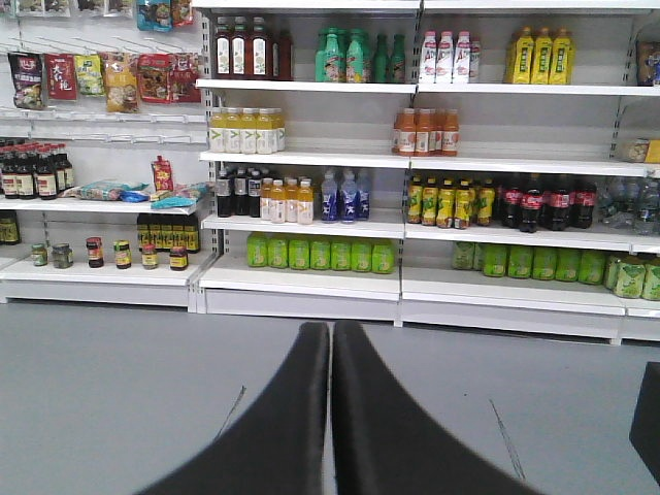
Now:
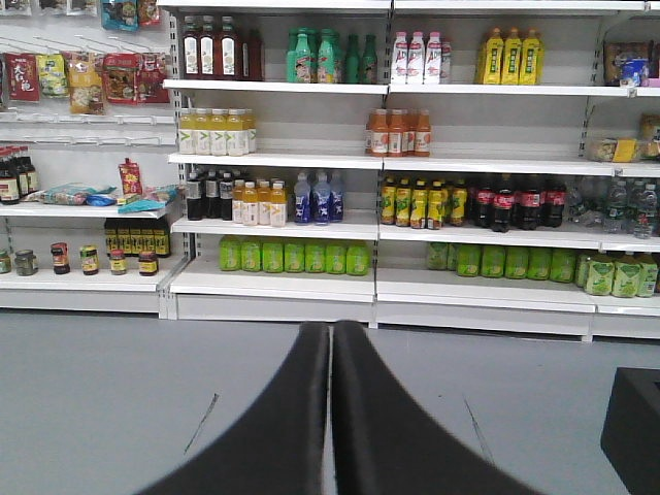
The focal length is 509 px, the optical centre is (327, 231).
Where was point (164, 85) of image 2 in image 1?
[196, 84]
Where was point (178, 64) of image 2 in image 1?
[210, 64]
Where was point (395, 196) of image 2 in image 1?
[422, 195]
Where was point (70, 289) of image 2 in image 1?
[104, 282]
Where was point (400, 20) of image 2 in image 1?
[429, 19]
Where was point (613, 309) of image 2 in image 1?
[643, 312]
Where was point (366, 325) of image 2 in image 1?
[391, 323]
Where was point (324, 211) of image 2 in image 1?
[350, 210]
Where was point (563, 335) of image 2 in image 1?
[591, 338]
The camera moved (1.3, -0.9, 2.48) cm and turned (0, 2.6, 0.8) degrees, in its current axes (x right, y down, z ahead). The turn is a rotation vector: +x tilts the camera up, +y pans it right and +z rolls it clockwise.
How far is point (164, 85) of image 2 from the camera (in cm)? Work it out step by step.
In image 1: (196, 84)
Lens distortion: small
With the camera's turn undone = (196, 84) rotated by (0, -2.6, -0.8) degrees = (169, 84)
Parallax in x = 169 - 164 = 5 px, too small to triangulate
Depth: about 197.4 cm
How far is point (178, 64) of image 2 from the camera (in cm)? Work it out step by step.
In image 1: (210, 64)
Lens distortion: small
With the camera's turn undone = (210, 64) rotated by (0, -2.6, -0.8) degrees = (183, 64)
Parallax in x = 183 - 178 = 5 px, too small to triangulate
Depth: about 221.5 cm
